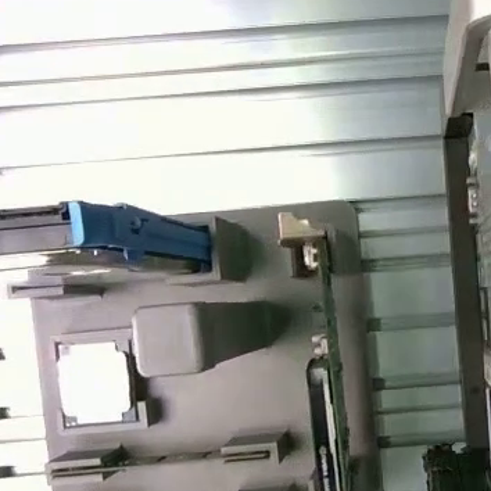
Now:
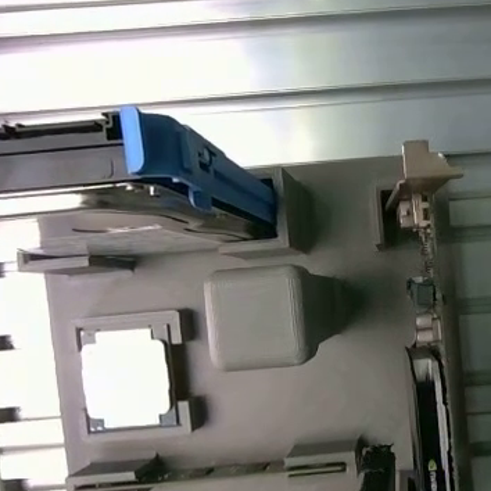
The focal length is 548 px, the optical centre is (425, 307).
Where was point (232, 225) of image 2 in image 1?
[171, 265]
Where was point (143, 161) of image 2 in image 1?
[83, 238]
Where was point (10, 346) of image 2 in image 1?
[2, 356]
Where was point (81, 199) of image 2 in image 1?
[46, 258]
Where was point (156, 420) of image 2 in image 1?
[119, 417]
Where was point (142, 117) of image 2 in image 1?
[83, 208]
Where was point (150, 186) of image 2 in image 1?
[93, 250]
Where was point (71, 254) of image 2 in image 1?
[50, 285]
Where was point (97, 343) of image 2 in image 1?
[72, 354]
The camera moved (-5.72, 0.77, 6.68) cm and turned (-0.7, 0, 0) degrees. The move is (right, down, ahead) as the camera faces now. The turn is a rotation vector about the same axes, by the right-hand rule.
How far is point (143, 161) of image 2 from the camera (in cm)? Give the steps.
Match in image 1: (83, 238)
Lens distortion: too large to triangulate
Depth by eye ≈ 13.2 cm
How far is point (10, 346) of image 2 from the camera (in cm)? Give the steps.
Match in image 1: (2, 356)
Lens distortion: too large to triangulate
Depth by eye ≈ 30.2 cm
